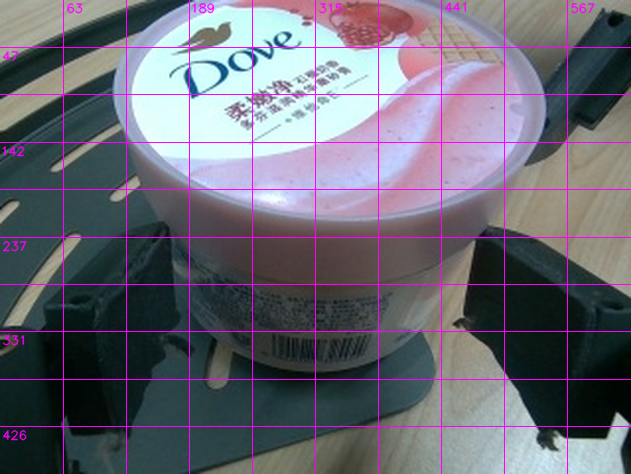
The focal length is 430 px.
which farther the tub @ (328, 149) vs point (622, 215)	Point (622, 215)
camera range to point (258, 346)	4.1 inches
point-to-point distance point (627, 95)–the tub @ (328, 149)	8.7 inches
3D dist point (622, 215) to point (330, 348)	5.8 inches
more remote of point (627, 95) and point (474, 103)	Point (627, 95)
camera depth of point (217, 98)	3.3 inches
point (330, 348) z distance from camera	3.9 inches
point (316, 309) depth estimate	3.4 inches
